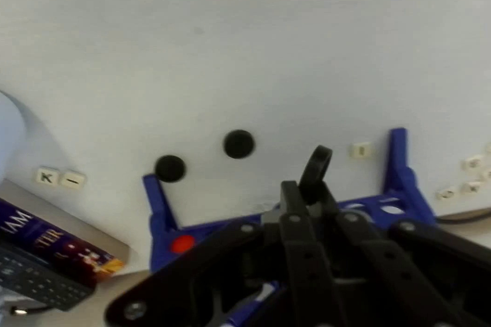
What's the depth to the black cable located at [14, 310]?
43.4 centimeters.

